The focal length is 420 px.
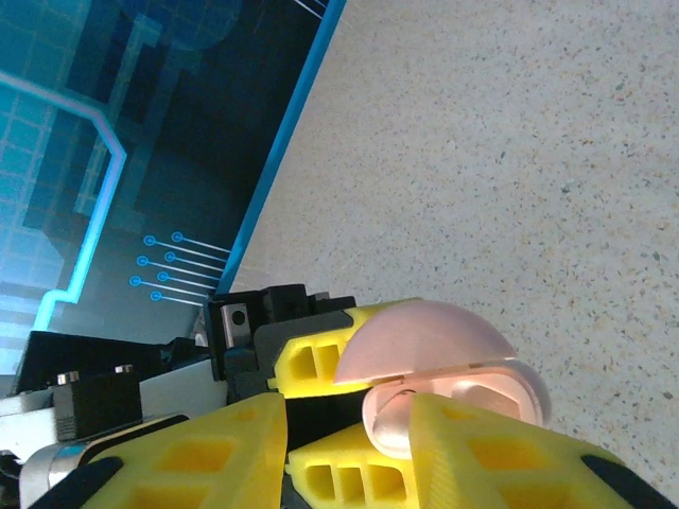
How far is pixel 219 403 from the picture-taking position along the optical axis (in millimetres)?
164

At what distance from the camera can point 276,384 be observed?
5.50 inches

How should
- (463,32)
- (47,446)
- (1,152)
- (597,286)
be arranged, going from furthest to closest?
(1,152) → (463,32) → (597,286) → (47,446)

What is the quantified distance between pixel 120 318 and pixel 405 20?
62.3 cm

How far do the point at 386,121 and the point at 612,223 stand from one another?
10.73 inches

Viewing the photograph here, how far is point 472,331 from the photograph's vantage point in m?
0.091

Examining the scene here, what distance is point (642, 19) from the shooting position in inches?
10.59

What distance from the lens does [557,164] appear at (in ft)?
0.950

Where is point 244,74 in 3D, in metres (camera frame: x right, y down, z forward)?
(-0.156, -0.297, 0.666)

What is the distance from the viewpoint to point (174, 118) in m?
0.636

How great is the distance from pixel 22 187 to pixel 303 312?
1.930 ft

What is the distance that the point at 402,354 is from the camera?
95 millimetres

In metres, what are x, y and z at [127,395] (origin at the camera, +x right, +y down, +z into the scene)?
(-0.066, 0.042, 0.128)

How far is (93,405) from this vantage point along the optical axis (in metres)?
0.119

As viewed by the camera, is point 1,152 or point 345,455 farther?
point 1,152

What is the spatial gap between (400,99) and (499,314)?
0.270 meters

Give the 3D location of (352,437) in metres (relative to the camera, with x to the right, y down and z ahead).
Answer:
(0.004, 0.058, 0.133)

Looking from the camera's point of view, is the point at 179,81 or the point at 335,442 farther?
the point at 179,81

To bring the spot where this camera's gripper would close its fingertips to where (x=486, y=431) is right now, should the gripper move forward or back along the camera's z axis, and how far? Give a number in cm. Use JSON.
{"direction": "back", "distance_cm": 2.2}

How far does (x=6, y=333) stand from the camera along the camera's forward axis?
2.020 feet

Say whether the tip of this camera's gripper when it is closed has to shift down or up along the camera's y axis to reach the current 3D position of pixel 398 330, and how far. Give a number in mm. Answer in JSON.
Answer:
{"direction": "up", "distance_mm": 18}

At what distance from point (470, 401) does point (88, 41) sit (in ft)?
2.208

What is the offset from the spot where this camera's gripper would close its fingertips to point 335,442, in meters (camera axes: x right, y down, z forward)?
(-0.003, 0.024, 0.039)

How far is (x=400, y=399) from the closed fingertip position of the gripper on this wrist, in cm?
2.3

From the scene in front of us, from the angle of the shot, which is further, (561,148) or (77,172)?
(77,172)

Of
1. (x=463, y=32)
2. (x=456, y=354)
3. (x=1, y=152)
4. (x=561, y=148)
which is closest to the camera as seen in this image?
(x=456, y=354)

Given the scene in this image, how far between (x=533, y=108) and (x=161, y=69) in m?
0.529
